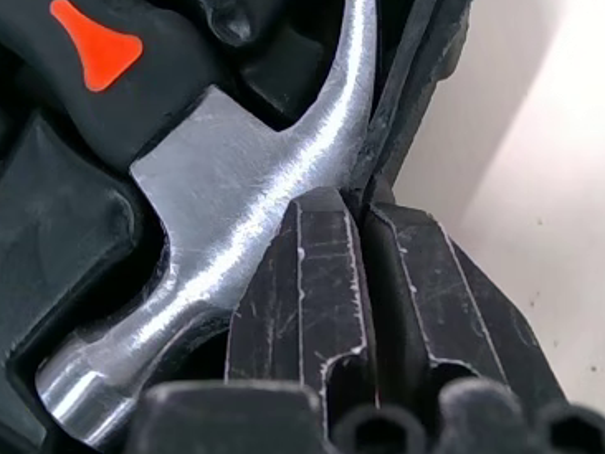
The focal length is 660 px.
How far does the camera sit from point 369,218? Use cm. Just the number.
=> 9.9
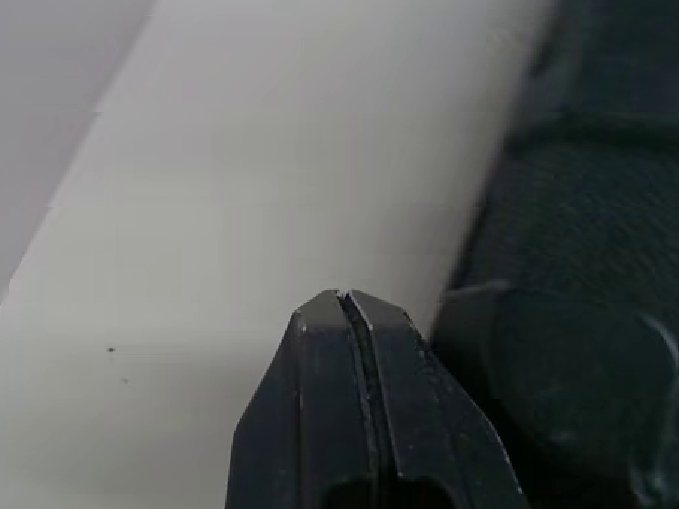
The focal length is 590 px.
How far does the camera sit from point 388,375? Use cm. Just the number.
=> 6.9
